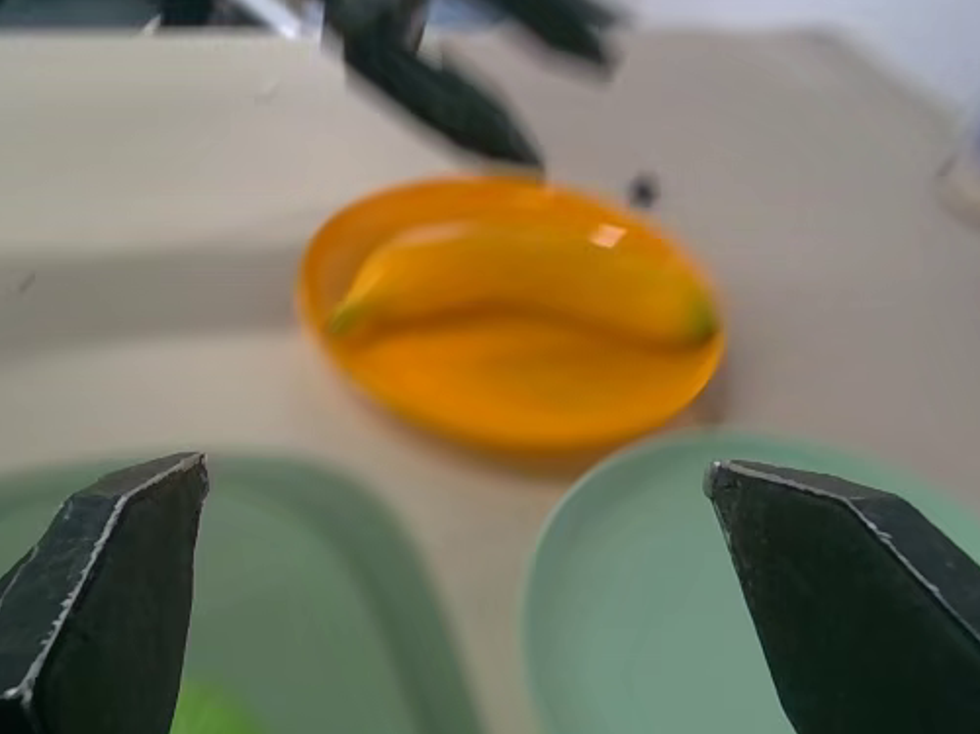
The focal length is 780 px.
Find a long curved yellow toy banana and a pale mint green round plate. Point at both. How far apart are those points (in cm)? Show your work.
Long curved yellow toy banana: pixel (456, 267), depth ≈ 35.2 cm
Pale mint green round plate: pixel (621, 644), depth ≈ 24.2 cm
Offset in the image plane ≈ 14.4 cm
Depth offset = 35.2 − 24.2 = 11.0 cm
Total distance = √(offset in the image plane² + depth offset²) = √(14.4² + 11.0²) = 18.1 cm
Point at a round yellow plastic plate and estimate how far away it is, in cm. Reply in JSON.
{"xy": [525, 384], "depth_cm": 33.2}
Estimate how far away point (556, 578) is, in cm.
25.2
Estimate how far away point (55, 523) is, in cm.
7.3
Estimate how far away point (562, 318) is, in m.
0.37
